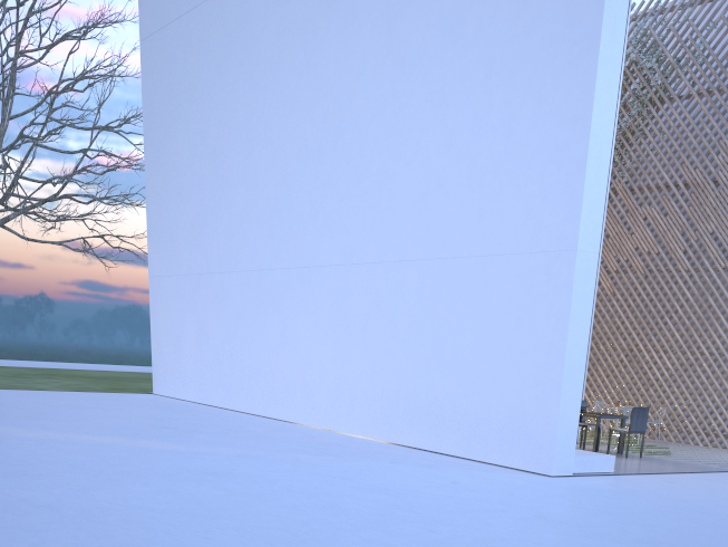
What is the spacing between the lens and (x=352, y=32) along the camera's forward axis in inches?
346

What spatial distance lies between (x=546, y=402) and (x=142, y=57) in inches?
319

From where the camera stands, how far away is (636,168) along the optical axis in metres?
10.9

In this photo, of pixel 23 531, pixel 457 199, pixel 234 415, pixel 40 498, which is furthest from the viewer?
pixel 234 415

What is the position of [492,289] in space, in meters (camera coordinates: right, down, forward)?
(0.89, 0.09, 6.96)

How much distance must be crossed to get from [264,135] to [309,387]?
2.38 metres

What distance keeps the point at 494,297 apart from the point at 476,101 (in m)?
1.28

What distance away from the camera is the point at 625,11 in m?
6.47

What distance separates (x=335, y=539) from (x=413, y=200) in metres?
4.49

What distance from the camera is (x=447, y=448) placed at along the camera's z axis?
7211 mm

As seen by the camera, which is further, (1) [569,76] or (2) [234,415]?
(2) [234,415]

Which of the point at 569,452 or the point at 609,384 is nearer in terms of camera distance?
the point at 569,452

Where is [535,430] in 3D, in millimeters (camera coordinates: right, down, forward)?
(1156, 957, 6392)

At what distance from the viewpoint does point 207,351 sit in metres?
11.2

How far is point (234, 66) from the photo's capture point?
10.7 meters

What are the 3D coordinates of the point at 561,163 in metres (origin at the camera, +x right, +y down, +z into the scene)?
(1.23, -0.63, 6.52)

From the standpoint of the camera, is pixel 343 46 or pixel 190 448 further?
pixel 343 46

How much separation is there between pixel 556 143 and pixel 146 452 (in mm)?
3245

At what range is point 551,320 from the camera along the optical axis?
6407mm

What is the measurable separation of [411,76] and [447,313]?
173 centimetres

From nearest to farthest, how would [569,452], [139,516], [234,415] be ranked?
[139,516] < [569,452] < [234,415]

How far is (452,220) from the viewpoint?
24.4 ft

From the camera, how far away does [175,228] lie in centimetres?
1199
